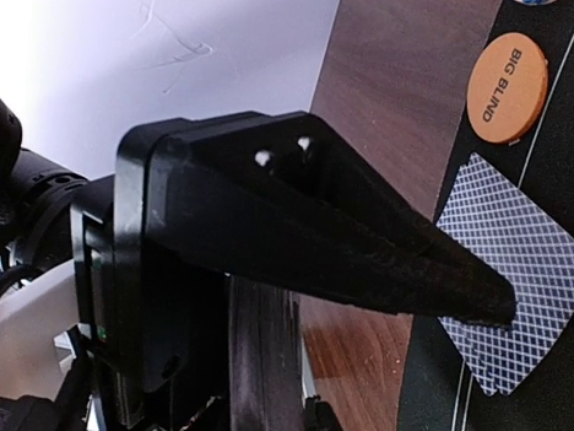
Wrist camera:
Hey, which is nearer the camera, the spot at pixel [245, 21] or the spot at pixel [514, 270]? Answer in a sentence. That would be the spot at pixel [514, 270].
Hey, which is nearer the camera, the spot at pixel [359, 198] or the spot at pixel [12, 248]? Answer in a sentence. That would be the spot at pixel [359, 198].
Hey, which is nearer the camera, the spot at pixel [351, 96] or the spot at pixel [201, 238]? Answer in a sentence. That would be the spot at pixel [201, 238].
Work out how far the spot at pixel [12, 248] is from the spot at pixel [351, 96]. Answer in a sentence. It comes to 287 millimetres.
